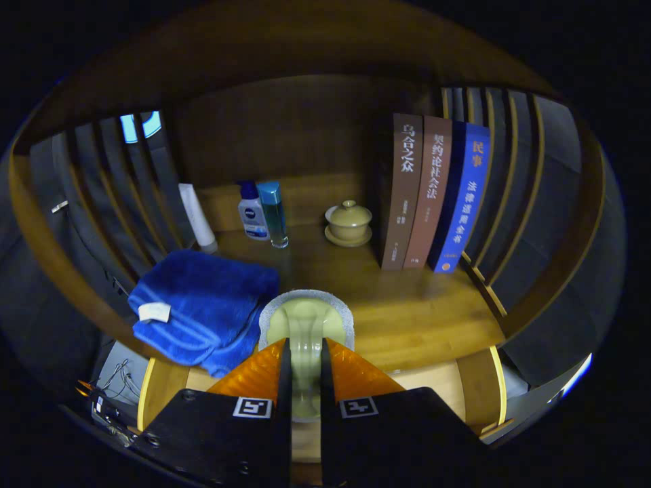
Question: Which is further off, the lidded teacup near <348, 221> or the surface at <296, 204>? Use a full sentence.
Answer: Of the lidded teacup near <348, 221> and the surface at <296, 204>, the one with the larger depth is the surface at <296, 204>.

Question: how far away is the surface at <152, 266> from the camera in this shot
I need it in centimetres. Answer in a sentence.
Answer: The distance between the camera and the surface at <152, 266> comes out to 27.0 cm.

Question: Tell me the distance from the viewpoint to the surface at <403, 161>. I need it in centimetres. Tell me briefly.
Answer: The depth of the surface at <403, 161> is 23.6 cm.

